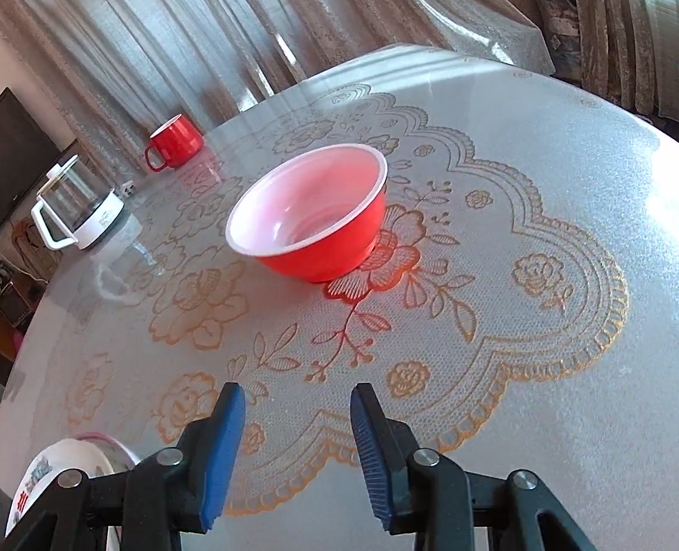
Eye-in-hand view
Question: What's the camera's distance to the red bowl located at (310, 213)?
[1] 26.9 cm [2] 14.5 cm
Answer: [1] 26.9 cm

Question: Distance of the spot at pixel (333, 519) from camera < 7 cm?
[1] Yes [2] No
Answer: [2] No

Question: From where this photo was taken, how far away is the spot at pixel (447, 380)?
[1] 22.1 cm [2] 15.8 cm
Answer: [2] 15.8 cm

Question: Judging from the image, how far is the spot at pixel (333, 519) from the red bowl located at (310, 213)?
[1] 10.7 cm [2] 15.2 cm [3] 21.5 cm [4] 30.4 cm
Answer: [3] 21.5 cm

